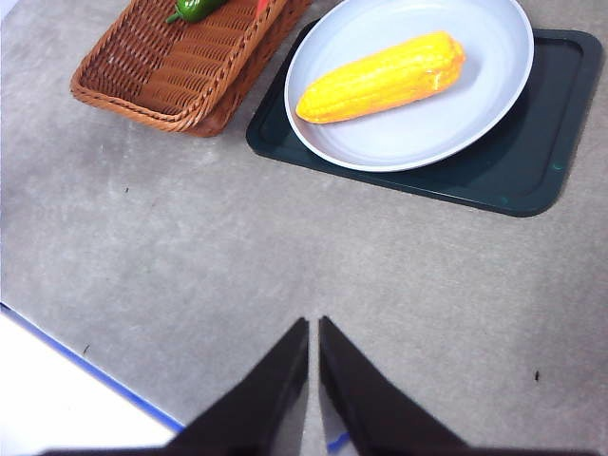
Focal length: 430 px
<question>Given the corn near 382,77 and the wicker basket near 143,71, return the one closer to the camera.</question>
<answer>Should be the corn.</answer>
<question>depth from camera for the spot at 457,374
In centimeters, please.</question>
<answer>The depth is 26.8cm.</answer>
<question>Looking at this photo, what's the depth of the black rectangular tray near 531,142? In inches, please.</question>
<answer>About 12.2in from the camera.</answer>
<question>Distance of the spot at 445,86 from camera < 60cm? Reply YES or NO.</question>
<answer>YES</answer>
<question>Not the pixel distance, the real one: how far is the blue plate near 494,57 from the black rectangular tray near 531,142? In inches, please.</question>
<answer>Roughly 3.0in.</answer>
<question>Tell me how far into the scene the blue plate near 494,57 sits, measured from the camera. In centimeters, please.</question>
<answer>Its depth is about 33.5cm.</answer>
